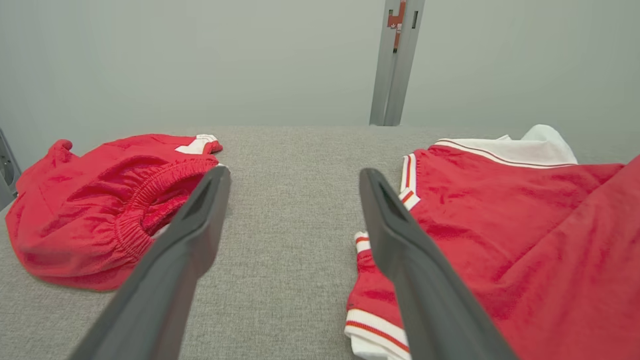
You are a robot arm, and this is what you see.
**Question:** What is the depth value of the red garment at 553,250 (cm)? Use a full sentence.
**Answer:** The camera is separated from the red garment at 553,250 by 26.2cm.

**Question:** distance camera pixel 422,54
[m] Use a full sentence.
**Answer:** From where the picture was taken, pixel 422,54 is about 0.729m away.

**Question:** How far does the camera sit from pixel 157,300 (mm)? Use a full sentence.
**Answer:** Pixel 157,300 is at a depth of 63mm.

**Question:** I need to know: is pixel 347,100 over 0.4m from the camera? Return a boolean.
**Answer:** True

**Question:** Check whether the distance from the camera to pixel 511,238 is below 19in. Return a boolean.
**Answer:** True

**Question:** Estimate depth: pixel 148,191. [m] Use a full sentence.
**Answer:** In camera coordinates, pixel 148,191 has a depth of 0.259m.

